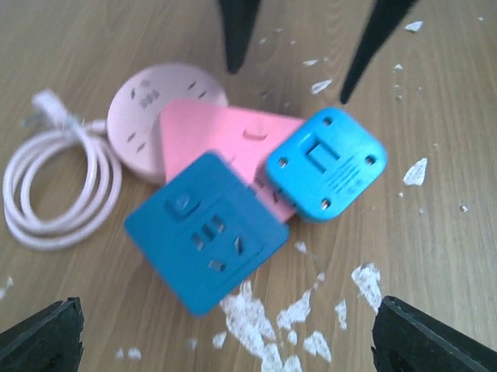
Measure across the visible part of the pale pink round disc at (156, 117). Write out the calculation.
Real span ~ 10.2 cm
Opposite edges: (121, 160), (198, 67)
Apparent span = sqrt((198 - 121)**2 + (160 - 67)**2) = 121 px
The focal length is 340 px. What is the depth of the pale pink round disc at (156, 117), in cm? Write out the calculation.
Distance = focal length * real span / apparent span = 340 * 10.2 / 121 = 28.7 cm
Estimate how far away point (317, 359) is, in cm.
20.5
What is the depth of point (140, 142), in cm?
26.8
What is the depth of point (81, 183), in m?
0.303
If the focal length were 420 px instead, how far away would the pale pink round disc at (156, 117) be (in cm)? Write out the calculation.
Distance = focal length * real span / apparent span = 420 * 10.2 / 121 = 35.4 cm
